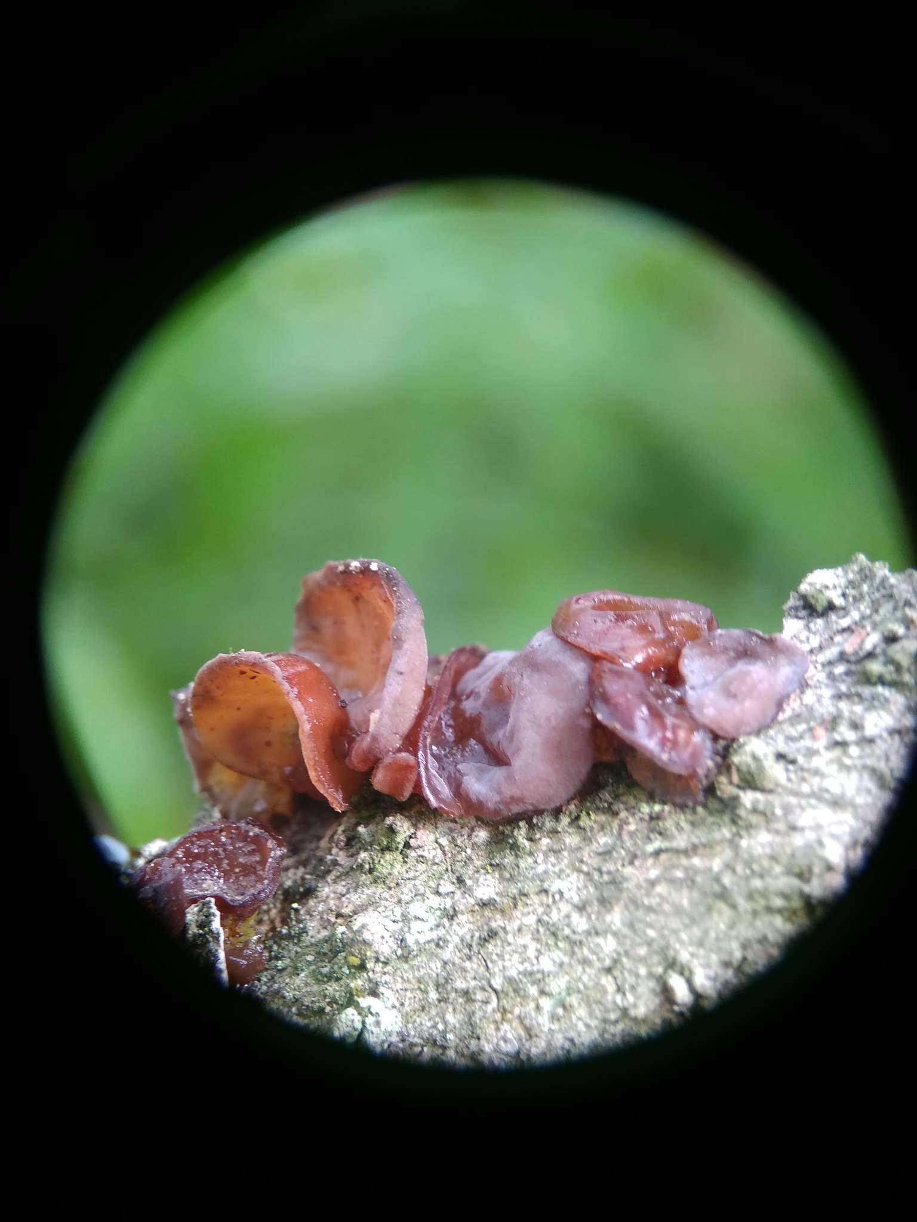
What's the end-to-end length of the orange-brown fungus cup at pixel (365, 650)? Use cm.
About 1.2cm.
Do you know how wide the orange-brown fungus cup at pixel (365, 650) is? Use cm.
About 0.8cm.
